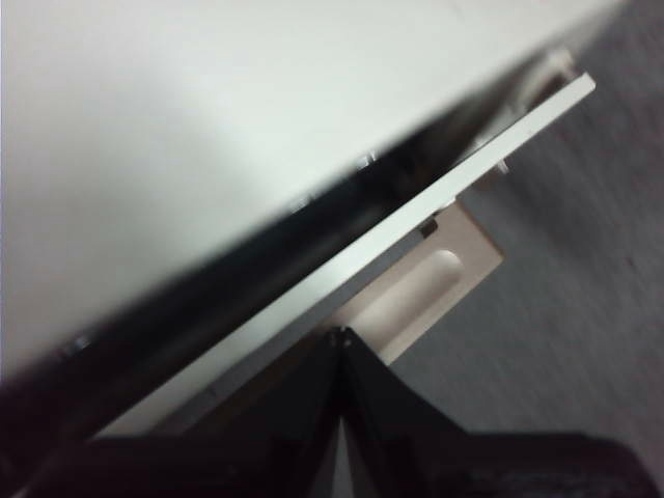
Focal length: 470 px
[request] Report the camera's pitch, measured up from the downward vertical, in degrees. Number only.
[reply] 24
